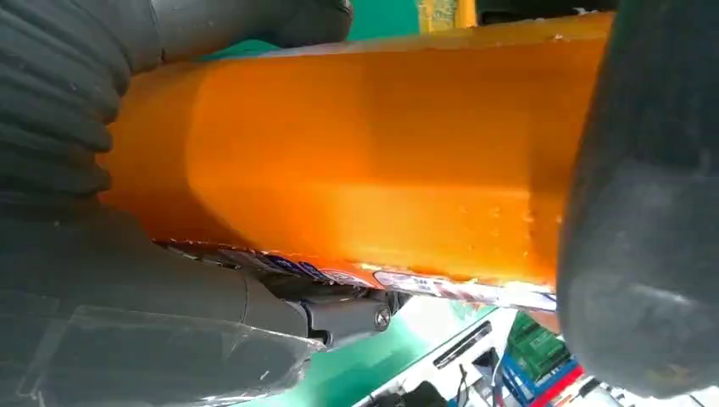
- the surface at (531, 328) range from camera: 256 centimeters
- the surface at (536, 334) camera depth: 254 centimeters
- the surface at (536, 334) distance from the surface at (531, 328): 5 centimeters
